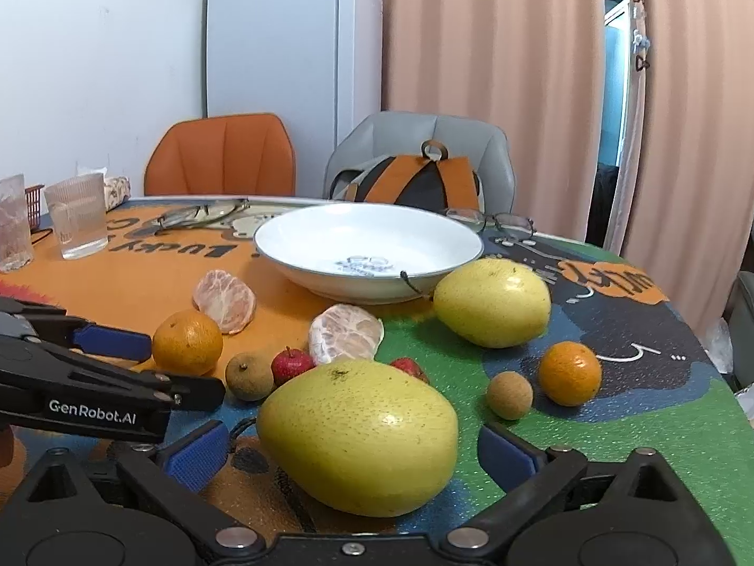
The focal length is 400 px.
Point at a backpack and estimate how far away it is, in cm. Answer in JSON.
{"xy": [443, 183], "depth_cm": 79.1}
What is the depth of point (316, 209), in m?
0.417
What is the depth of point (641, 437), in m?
0.184
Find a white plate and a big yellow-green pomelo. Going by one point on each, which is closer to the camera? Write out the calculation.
White plate: pixel (343, 250), depth ≈ 39.2 cm
Big yellow-green pomelo: pixel (361, 434), depth ≈ 12.9 cm
Comparison: 12.9 < 39.2
Closer: big yellow-green pomelo
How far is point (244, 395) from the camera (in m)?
0.203
